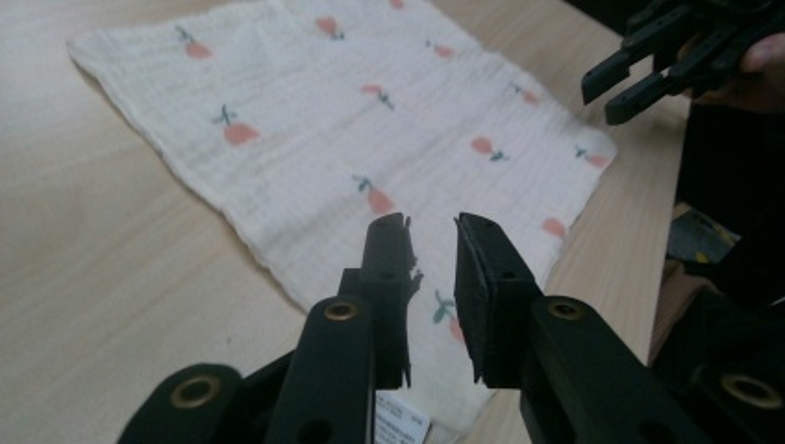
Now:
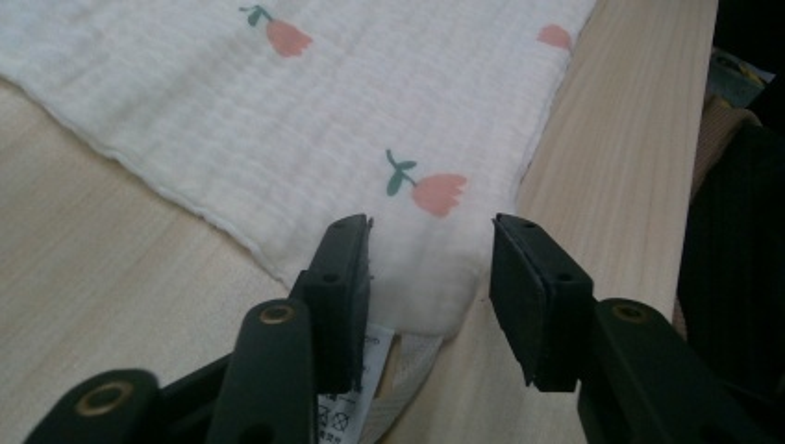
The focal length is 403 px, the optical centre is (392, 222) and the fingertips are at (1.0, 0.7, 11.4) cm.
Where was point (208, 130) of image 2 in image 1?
[323, 258]
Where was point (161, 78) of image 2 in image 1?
[301, 218]
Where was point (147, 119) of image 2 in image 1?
[288, 243]
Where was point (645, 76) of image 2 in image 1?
[618, 256]
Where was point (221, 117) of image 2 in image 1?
[332, 250]
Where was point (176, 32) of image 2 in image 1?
[313, 187]
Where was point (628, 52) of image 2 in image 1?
[606, 239]
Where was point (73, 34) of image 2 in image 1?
[254, 182]
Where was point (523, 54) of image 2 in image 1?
[530, 237]
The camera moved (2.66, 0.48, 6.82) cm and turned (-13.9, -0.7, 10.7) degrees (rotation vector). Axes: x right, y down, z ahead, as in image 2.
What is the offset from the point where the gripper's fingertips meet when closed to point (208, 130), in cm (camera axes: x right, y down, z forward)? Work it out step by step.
In image 1: (323, 258)
Lens distortion: small
Corrected for the turn = (323, 258) rotated by (13.9, 0.7, -10.7) degrees = (327, 172)
Parallax in x = 327 - 208 = 119 px
Pixels from centre = 327 - 392 = -65 px
Depth = (focal length * move right - pixels from centre * move ahead) / parallax = (403 * 2.66 - (-65) * 6.82) / 119 = (1071.98 - (-443.3)) / 119 = 1515.28 / 119 = 12.7 cm
Right of the camera = (x - centre x) * depth / focal length = (208 - 392) * 12.7 / 403 = -5.8 cm
Down from the camera = (y - centre y) * depth / focal length = (130 - 222) * 12.7 / 403 = -2.9 cm
Offset = (right, down, depth) - fingertips = (-5.8, -2.9, 12.7) - (1.0, 0.7, 11.4) = (-6.8, -3.6, 1.3) cm
Between the fingers? no
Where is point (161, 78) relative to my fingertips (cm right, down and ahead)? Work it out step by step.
In image 1: (301, 218)
Lens distortion: small
Corrected for the turn = (301, 218) rotated by (13.9, 0.7, -10.7) degrees = (295, 136)
Parallax in x = 295 - 161 = 134 px
Pixels from centre = 295 - 392 = -97 px
Depth = (focal length * move right - pixels from centre * move ahead) / parallax = (403 * 2.66 - (-97) * 6.82) / 134 = (1071.98 - (-661.54)) / 134 = 1733.52 / 134 = 12.9 cm
Right of the camera = (x - centre x) * depth / focal length = (161 - 392) * 12.9 / 403 = -7.4 cm
Down from the camera = (y - centre y) * depth / focal length = (78 - 222) * 12.9 / 403 = -4.6 cm
Offset = (right, down, depth) - fingertips = (-7.4, -4.6, 12.9) - (1.0, 0.7, 11.4) = (-8.4, -5.3, 1.5) cm
Between the fingers? no
